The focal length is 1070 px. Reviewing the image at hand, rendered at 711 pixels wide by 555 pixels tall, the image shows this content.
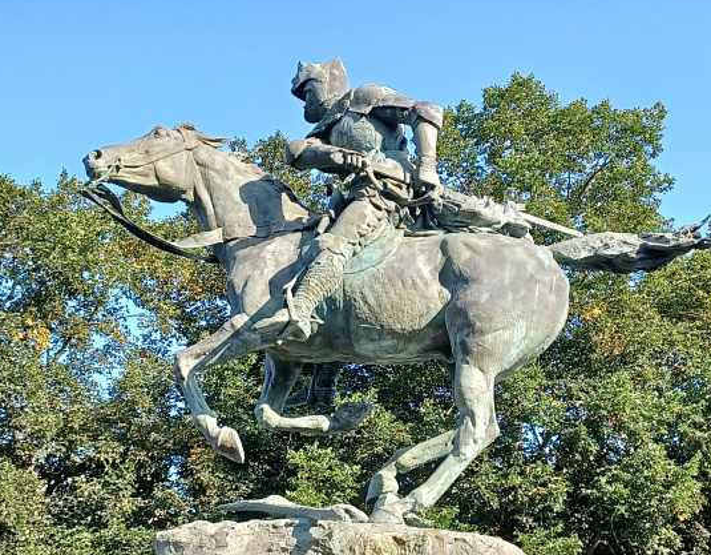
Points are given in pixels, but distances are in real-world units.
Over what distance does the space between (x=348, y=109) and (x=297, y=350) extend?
1942mm

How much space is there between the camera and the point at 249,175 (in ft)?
27.6

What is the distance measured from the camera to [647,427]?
19478 millimetres

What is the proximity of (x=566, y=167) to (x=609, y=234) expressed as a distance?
17770 mm

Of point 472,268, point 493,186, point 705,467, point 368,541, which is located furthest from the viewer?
point 493,186

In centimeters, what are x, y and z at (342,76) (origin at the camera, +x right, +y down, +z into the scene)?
(-11, -163, 865)

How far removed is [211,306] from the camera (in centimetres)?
2532

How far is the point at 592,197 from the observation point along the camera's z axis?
83.7 ft

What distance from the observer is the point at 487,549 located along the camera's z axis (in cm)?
635

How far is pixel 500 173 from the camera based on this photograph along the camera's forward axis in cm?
2402

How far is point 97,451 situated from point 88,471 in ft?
3.75

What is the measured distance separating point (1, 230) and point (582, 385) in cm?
1335

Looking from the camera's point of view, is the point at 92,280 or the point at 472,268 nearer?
the point at 472,268

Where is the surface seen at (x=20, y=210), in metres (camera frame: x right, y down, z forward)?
(-7.69, -1.53, 24.55)

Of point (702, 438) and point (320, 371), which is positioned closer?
point (320, 371)

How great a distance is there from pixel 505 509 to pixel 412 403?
3.10m

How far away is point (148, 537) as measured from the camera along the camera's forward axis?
19.5 meters

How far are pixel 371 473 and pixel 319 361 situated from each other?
12959 mm

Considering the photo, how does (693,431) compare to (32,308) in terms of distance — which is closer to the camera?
(693,431)

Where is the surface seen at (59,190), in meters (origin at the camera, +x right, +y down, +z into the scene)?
(-7.10, -2.07, 25.60)

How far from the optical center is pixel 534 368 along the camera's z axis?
69.8ft

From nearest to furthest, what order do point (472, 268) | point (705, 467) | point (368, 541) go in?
point (368, 541), point (472, 268), point (705, 467)

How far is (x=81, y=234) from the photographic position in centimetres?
2353
